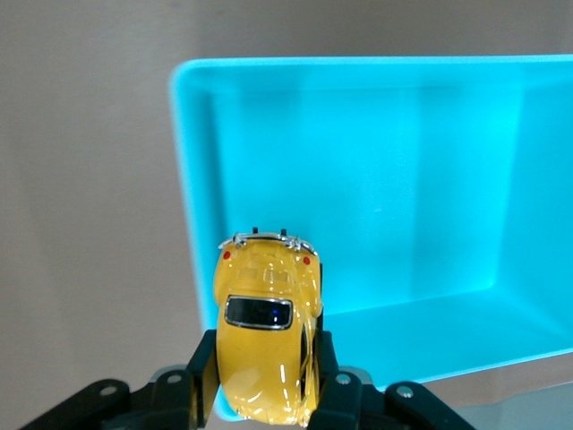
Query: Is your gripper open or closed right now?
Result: It is closed around the yellow toy car.
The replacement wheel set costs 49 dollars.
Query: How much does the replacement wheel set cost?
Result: 49 dollars
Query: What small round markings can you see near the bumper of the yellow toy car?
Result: two red dots
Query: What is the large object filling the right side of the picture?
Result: a bright blue plastic bin
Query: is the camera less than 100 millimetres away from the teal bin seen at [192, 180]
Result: Nope.
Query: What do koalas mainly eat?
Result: Koalas mainly eat eucalyptus leaves.
